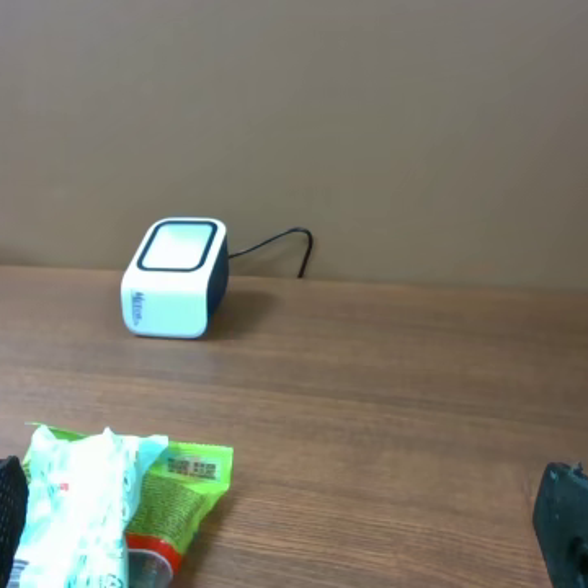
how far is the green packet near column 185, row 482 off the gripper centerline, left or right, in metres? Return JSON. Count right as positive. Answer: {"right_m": -0.059}
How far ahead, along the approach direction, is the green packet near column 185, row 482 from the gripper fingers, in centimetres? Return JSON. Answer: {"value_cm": 17.1}
